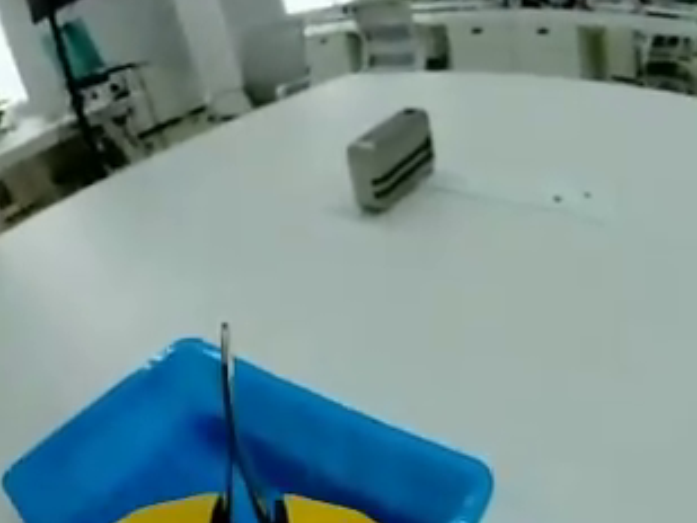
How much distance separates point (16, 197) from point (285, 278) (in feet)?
10.402

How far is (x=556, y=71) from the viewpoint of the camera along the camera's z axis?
2.215 meters

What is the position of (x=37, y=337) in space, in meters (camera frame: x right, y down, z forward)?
(-0.262, 0.066, 0.340)

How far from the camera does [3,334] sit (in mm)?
348

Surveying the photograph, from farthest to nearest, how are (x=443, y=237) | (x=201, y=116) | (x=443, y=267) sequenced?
(x=201, y=116)
(x=443, y=237)
(x=443, y=267)

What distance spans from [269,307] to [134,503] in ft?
0.567

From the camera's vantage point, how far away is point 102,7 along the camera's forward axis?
3.547m

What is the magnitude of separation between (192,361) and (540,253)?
262mm

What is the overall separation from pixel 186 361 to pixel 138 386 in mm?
28

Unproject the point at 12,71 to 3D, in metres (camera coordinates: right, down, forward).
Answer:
(-2.759, -1.679, 3.062)

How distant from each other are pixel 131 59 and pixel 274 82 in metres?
2.324

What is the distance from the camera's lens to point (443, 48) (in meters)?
2.699

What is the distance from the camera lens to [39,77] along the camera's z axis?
3.259 m

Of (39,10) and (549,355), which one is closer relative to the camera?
(549,355)

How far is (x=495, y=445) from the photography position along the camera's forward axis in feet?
0.695

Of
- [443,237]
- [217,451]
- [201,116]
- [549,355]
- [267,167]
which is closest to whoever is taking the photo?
[217,451]

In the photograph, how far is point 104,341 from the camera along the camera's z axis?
0.324 m

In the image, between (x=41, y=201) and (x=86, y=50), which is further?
(x=41, y=201)

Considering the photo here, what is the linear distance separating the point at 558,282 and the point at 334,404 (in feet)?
0.674

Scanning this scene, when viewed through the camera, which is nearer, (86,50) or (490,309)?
(490,309)

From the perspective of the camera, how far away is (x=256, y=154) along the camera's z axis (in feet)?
2.209

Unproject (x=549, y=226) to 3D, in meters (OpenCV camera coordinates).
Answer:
(0.171, -0.029, 0.378)

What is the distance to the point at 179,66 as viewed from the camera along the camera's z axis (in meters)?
4.263
